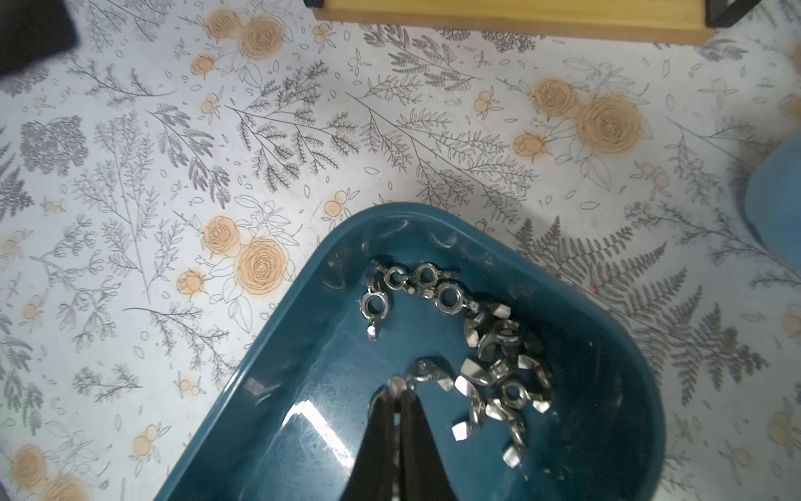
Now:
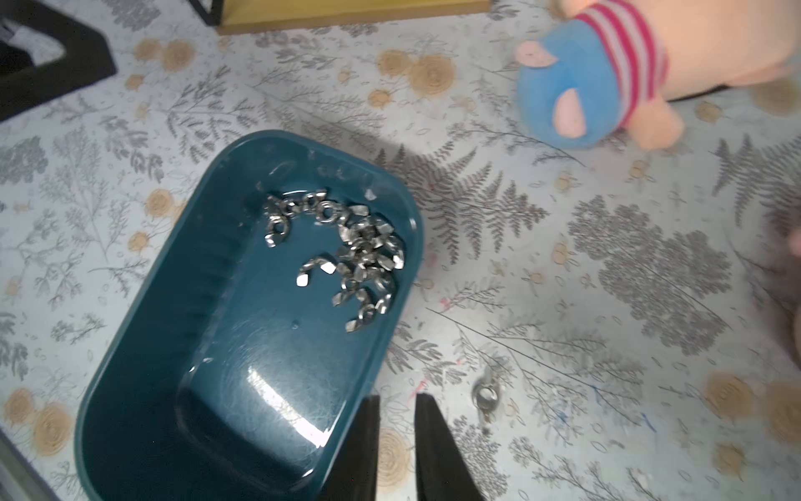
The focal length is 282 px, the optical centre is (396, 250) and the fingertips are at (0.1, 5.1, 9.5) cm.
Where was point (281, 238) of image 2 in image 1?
[381, 323]
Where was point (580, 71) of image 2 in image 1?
out of view
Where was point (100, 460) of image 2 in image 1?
out of view
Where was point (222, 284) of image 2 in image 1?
[300, 374]
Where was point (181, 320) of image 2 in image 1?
[248, 429]
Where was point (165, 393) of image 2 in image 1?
out of view
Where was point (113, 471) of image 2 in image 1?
out of view
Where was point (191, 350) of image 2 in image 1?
[249, 457]
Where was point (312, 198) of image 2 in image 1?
[429, 273]
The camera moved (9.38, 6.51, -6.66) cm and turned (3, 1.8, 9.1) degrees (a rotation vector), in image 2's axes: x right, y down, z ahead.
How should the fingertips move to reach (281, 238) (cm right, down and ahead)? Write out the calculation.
Same point in image 1: (381, 323)
Lens distortion: small
Without the rotation = (381, 323) rotated by (-3, -1.8, -9.1) degrees = (385, 341)
Disparity in x = 385 - 281 = 104 px
Pixels from centre = 385 - 396 = -11 px
Depth = (focal length * move right - pixels from centre * move ahead) / disparity = (282 * 9.38 - (-11) * (-6.66)) / 104 = (2645.16 - 73.26) / 104 = 2571.9 / 104 = 24.7 cm
Right of the camera = (x - centre x) * depth / focal length = (281 - 396) * 24.7 / 282 = -10.1 cm
Down from the camera = (y - centre y) * depth / focal length = (238 - 250) * 24.7 / 282 = -1.1 cm
Offset = (right, down, depth) - fingertips = (-10.1, -1.1, 24.7) - (0.1, 5.1, 9.5) = (-10.2, -6.2, 15.2) cm
If I closed now, would that point be between the fingertips? no
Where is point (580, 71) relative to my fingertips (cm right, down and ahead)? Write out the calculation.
Same point in image 1: out of view, so can't triangulate
Estimated depth ~ 18.6 cm
Right of the camera ~ 12.2 cm
Down from the camera ~ -11.0 cm
Offset = (right, down, depth) - fingertips = (12.2, -11.0, 18.6) - (0.1, 5.1, 9.5) = (12.1, -16.1, 9.1) cm
If I closed now, would that point be between the fingertips? no
